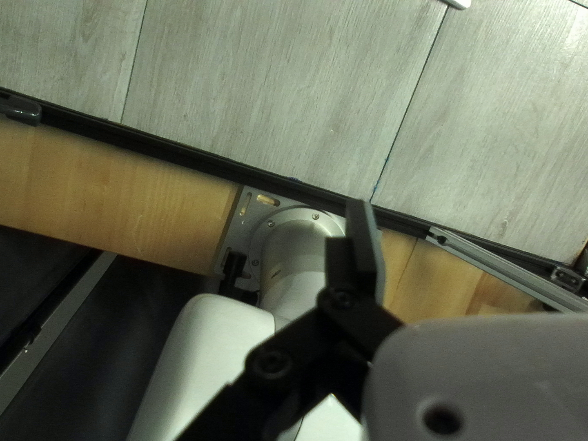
pixel (74, 48) depth estimate: 46.7 centimeters.
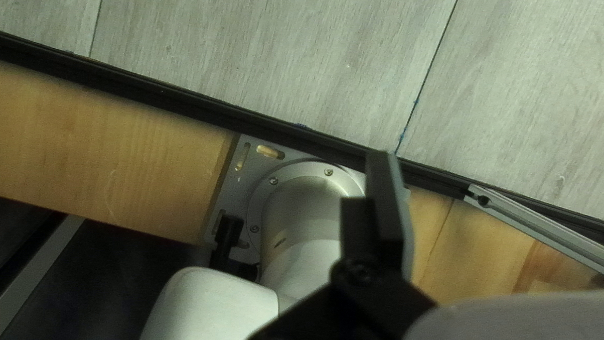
pixel (10, 272) depth estimate: 70.3 centimeters.
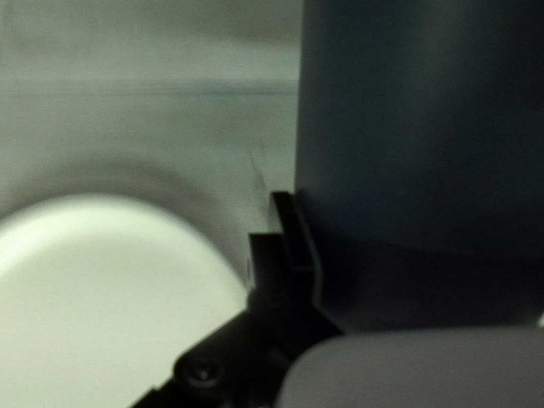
pixel (139, 251) depth estimate: 34.2 centimeters.
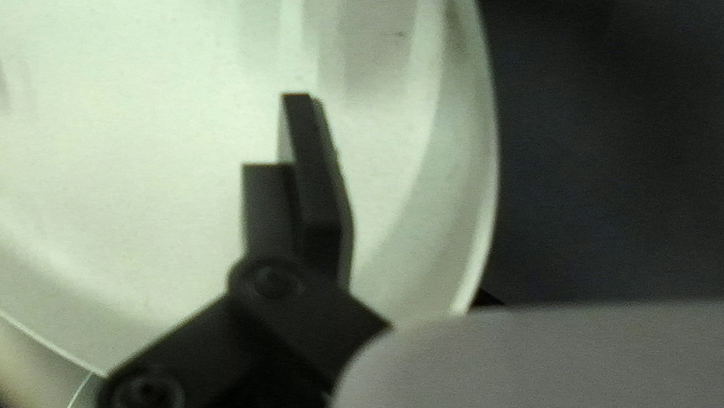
pixel (343, 228) depth estimate: 11.5 centimeters.
